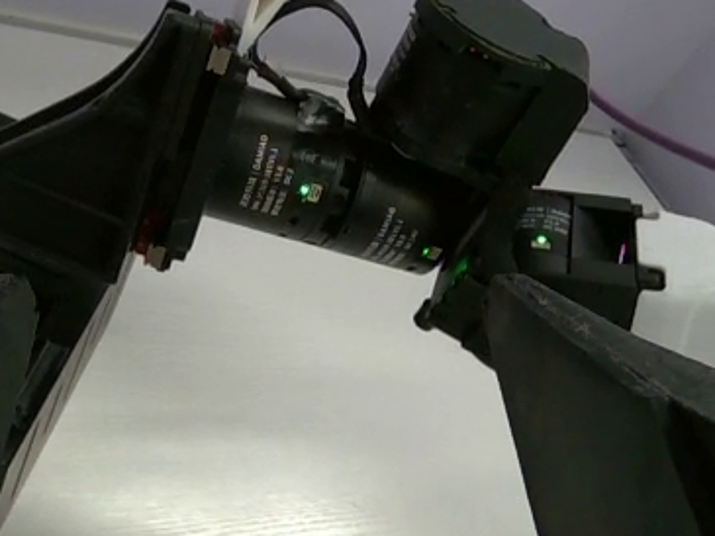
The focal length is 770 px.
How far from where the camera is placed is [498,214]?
28.9 cm

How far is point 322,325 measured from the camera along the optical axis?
1.954ft

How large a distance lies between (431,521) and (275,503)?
0.111 meters

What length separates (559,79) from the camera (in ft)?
0.862

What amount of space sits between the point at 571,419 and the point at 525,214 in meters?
0.205

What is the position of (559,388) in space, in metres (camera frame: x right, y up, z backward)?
(0.030, -0.018, -0.119)

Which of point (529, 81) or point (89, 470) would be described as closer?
point (529, 81)

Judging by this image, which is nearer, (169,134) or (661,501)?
(661,501)

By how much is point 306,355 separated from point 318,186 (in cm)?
29.8

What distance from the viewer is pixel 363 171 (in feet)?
0.955

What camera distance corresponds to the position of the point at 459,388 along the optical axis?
618 mm

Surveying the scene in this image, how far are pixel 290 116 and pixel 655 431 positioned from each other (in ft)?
0.708

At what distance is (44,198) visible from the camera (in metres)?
0.267

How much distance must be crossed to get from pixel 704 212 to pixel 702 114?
0.130 metres

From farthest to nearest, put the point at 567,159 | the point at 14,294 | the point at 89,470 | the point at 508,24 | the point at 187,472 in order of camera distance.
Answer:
the point at 567,159, the point at 187,472, the point at 89,470, the point at 508,24, the point at 14,294

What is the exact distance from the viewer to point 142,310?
526 millimetres

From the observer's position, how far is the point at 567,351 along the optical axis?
115mm

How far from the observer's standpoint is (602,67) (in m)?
1.019

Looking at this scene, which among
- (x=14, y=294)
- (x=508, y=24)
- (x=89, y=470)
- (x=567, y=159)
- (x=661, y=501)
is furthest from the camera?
(x=567, y=159)

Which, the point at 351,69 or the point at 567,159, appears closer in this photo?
the point at 351,69

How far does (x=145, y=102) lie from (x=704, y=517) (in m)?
0.218

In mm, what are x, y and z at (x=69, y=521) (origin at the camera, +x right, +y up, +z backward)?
(-157, -138, -415)

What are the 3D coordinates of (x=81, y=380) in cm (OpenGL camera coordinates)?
(-17.2, -7.0, -47.0)
